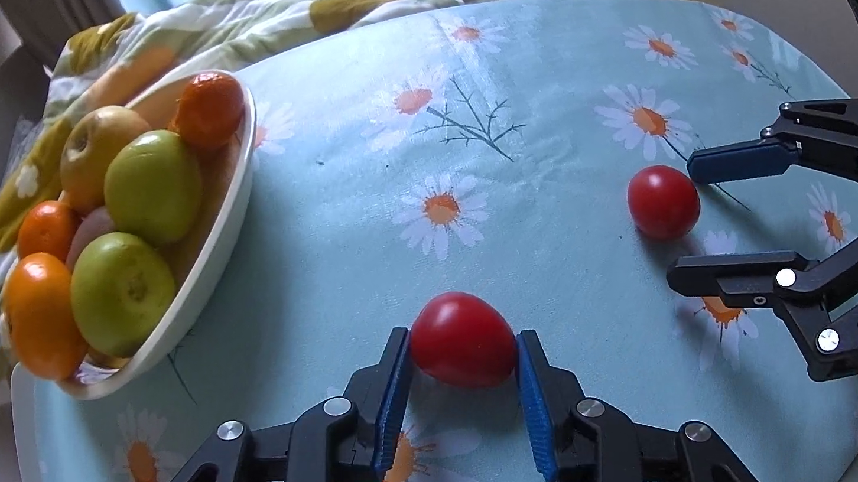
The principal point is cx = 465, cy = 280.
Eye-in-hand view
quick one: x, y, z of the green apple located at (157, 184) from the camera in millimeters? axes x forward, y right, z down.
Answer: 112, -130, -26
